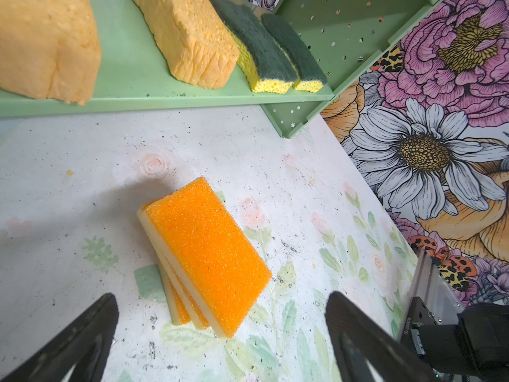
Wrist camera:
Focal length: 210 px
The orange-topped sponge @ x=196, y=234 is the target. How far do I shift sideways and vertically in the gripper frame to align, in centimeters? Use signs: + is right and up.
[-2.2, -3.2]
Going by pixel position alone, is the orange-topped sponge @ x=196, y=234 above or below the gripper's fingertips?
above
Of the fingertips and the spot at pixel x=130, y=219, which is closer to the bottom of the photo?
the fingertips
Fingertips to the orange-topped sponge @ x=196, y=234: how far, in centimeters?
9.6
